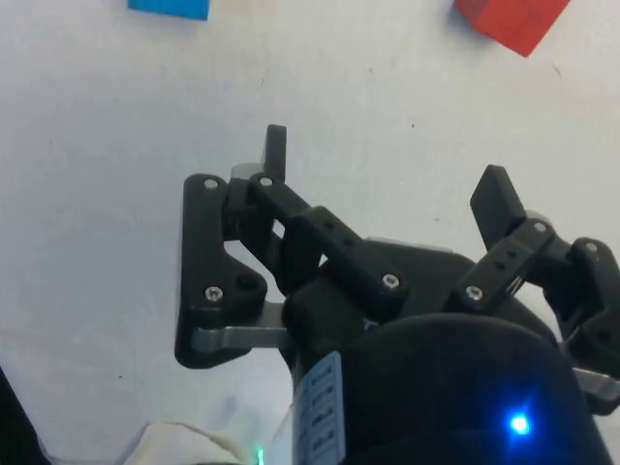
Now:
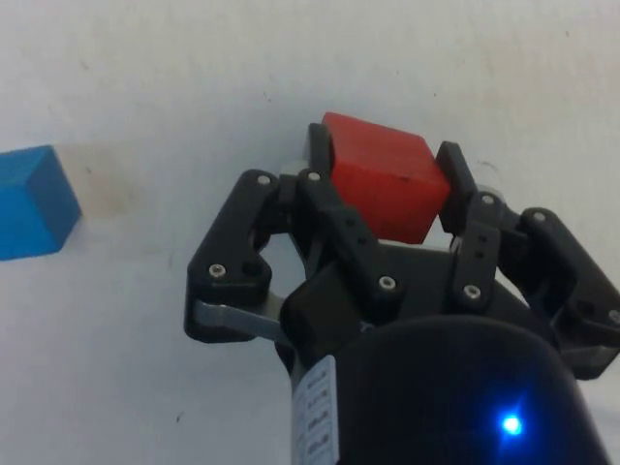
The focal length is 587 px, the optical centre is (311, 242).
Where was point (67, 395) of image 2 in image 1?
[100, 189]
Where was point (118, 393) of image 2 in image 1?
[152, 200]
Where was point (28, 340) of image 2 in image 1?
[91, 118]
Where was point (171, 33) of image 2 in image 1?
out of view
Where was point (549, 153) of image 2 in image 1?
[603, 77]
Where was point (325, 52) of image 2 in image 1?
out of view
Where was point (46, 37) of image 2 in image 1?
out of view
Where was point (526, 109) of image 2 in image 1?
[605, 33]
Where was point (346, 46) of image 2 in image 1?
out of view
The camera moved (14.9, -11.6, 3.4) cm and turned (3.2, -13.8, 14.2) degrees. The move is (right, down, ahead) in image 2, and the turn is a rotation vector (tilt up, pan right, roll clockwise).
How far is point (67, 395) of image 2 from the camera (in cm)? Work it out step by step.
Same point in image 1: (100, 189)
Lens distortion: small
Without the rotation = (100, 189) rotated by (-3.2, 13.8, -14.2) degrees = (246, 257)
Parallax in x = 246 - 67 = 179 px
Pixels from centre = 246 - 311 = -65 px
Depth = (focal length × move right - pixels from centre × move ahead) / parallax = (587 × 14.9 - (-65) × 3.4) / 179 = (8746.3 - (-221)) / 179 = 8967.3 / 179 = 50.1 cm
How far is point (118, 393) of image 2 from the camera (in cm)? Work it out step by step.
Same point in image 1: (152, 200)
Lens distortion: small
Without the rotation = (152, 200) rotated by (-3.2, 13.8, -14.2) degrees = (295, 255)
Parallax in x = 295 - 118 = 177 px
Pixels from centre = 295 - 311 = -16 px
Depth = (focal length × move right - pixels from centre × move ahead) / parallax = (587 × 14.9 - (-16) × 3.4) / 177 = (8746.3 - (-54.4)) / 177 = 8800.7 / 177 = 49.7 cm
